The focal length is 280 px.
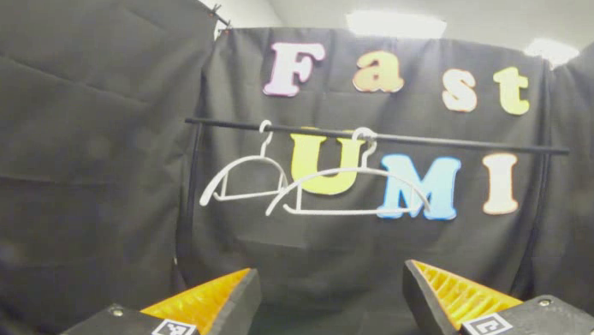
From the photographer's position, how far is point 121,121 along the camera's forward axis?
951mm

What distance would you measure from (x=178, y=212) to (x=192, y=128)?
473mm

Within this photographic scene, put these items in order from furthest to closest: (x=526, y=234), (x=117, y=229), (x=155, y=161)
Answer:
(x=155, y=161)
(x=117, y=229)
(x=526, y=234)

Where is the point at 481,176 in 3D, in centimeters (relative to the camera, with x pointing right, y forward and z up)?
(72.4, 90.9, -6.9)

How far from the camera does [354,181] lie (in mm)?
1105

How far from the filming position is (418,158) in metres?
1.03

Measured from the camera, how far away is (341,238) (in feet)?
3.40

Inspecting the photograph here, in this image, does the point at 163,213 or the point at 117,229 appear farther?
the point at 163,213

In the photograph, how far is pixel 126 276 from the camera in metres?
0.93

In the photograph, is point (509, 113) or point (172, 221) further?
point (172, 221)

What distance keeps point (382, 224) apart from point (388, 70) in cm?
73.0

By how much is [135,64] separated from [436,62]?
1327 millimetres

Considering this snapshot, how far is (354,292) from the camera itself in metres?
1.00

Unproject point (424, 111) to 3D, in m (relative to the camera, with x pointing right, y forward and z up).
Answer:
(0.504, 0.980, 0.241)

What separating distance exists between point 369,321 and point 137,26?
5.887 ft

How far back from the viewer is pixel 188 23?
1.21 metres

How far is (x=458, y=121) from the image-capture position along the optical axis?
0.92m
